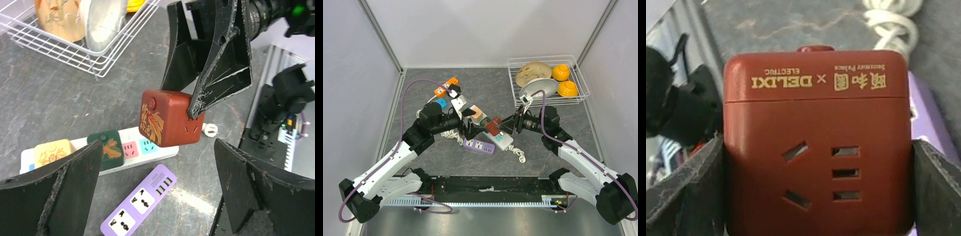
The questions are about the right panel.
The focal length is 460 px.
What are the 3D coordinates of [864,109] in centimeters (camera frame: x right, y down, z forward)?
(1.8, -0.3, 13.4)

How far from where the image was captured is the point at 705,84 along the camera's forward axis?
24.43 inches

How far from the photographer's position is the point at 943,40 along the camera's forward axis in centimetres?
40.5

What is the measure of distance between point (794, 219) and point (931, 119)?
0.777 feet

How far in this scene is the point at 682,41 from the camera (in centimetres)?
70.1

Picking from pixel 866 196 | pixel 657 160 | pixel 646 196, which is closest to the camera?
pixel 646 196

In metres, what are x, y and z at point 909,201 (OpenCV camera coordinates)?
(0.031, 0.024, 0.136)

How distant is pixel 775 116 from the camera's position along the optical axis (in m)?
0.13

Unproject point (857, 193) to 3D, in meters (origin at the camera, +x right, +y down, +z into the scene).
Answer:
(0.016, 0.021, 0.134)

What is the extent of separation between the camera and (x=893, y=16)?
15.55 inches

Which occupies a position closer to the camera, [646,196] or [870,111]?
[646,196]

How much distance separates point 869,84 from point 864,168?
24 mm

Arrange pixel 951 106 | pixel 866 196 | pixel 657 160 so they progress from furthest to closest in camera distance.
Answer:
pixel 657 160, pixel 951 106, pixel 866 196

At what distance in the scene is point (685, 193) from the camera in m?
0.10

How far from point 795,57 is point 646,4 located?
726 mm

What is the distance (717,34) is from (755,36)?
0.292 feet

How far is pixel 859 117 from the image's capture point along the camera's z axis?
0.13m

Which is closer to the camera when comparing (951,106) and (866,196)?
(866,196)

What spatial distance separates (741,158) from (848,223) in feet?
0.12

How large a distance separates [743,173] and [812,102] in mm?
28

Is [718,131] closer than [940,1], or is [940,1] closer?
[940,1]

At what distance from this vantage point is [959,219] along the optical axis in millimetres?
87

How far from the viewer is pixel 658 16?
0.81 meters
